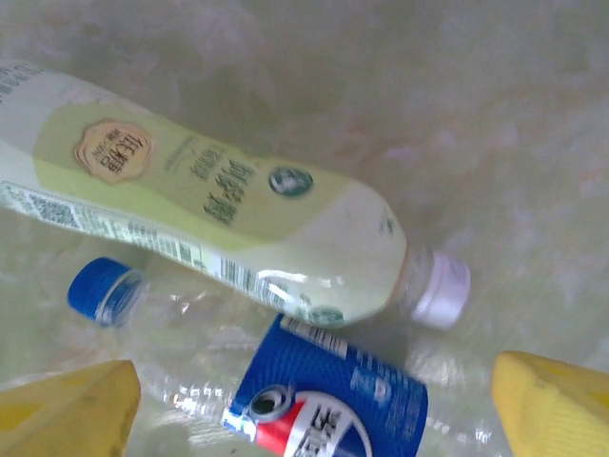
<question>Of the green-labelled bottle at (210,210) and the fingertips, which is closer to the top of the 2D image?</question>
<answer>The green-labelled bottle at (210,210) is closer to the top edge than the fingertips.</answer>
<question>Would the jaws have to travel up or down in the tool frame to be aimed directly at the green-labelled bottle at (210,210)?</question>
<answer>The gripper should go up.</answer>
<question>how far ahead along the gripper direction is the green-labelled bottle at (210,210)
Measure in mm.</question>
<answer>The green-labelled bottle at (210,210) is 58 mm ahead.</answer>
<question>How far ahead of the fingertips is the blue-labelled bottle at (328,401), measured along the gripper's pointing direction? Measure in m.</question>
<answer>0.040 m.</answer>
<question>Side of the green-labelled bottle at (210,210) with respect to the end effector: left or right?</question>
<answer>From what I can see, left.</answer>
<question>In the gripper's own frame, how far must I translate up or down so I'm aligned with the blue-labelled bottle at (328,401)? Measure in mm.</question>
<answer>Go 57 mm down.</answer>
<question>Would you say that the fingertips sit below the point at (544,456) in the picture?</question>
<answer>No.</answer>
